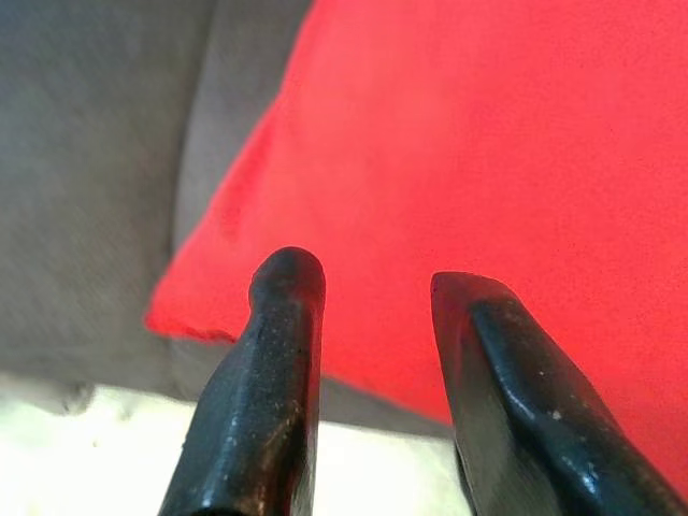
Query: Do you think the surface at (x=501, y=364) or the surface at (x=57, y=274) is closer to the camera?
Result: The surface at (x=501, y=364)
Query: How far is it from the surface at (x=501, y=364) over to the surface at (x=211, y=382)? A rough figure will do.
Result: 0.04 m
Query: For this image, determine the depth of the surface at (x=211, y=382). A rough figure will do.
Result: 0.06 m
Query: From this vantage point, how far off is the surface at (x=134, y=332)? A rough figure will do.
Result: 0.34 m
